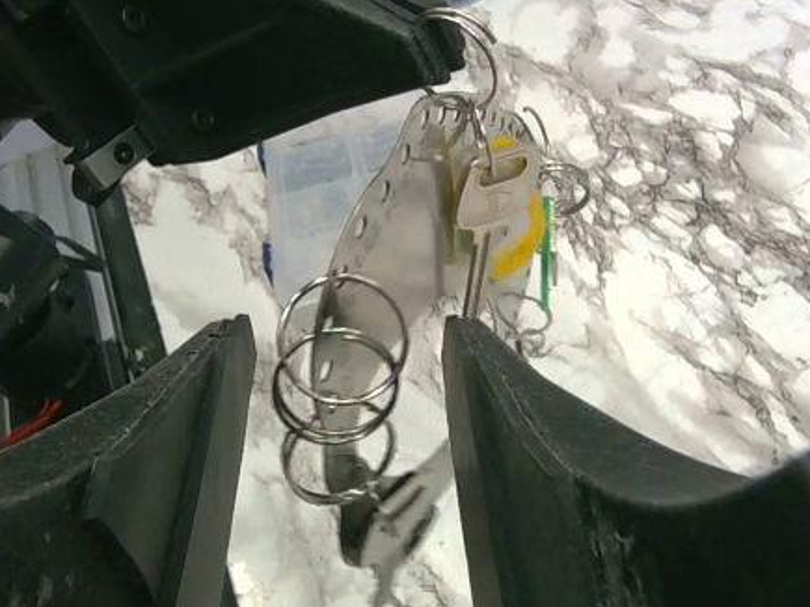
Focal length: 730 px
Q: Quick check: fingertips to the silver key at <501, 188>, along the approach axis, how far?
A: 3.3 cm along the approach axis.
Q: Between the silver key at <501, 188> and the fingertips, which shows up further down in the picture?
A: In the picture, the fingertips appear further down.
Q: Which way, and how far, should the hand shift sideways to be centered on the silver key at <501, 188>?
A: I'd say 3.5 cm to the right.
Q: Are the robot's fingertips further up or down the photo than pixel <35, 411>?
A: The robot's fingertips are further up in the photo.
